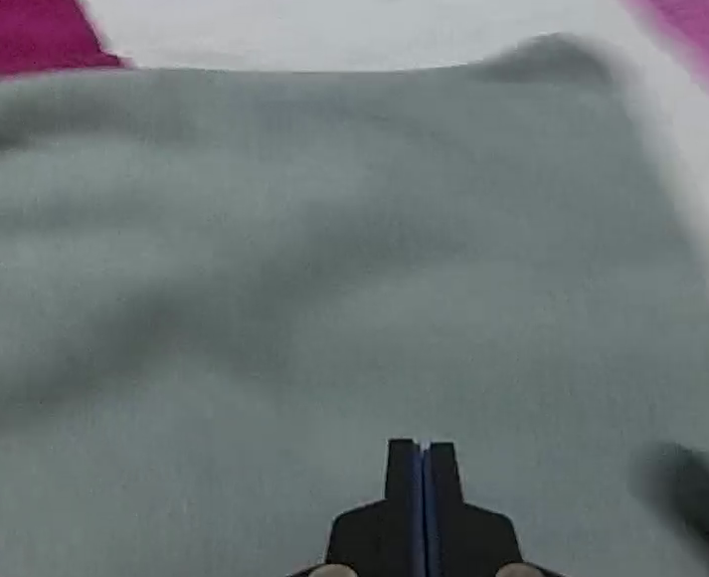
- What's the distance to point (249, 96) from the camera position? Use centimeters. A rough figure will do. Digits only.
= 18
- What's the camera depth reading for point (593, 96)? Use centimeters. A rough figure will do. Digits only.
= 23
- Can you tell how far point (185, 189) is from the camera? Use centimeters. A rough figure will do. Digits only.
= 16
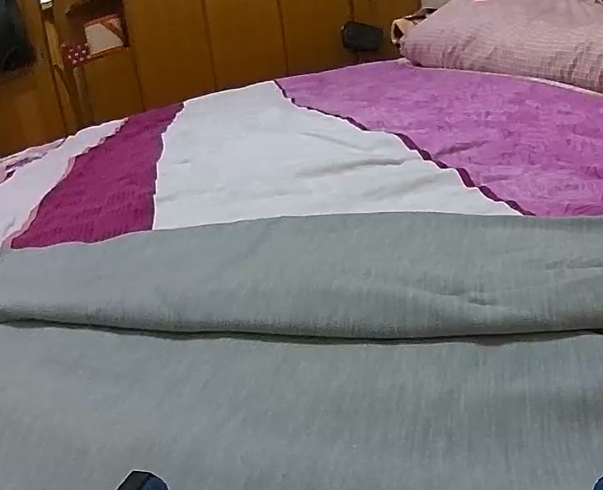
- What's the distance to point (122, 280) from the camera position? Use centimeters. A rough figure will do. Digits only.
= 35
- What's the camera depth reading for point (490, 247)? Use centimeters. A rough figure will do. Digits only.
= 30
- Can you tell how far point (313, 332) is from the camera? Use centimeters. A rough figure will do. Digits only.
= 25
